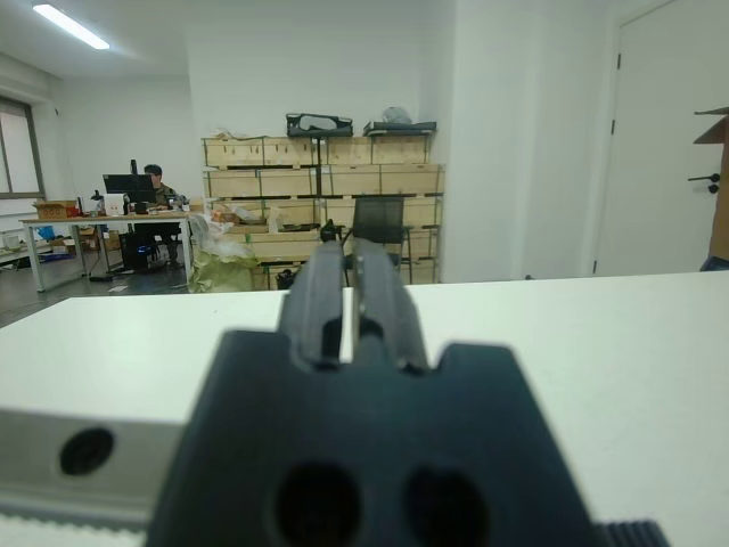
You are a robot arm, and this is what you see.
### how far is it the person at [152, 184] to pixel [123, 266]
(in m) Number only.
0.83

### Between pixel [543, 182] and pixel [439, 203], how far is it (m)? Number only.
0.66

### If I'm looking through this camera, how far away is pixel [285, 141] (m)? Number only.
2.26

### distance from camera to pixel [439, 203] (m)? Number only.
2.28

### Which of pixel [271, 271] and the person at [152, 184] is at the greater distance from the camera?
person at [152, 184]

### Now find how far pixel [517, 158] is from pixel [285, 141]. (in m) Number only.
1.51

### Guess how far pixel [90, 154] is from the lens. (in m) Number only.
3.60

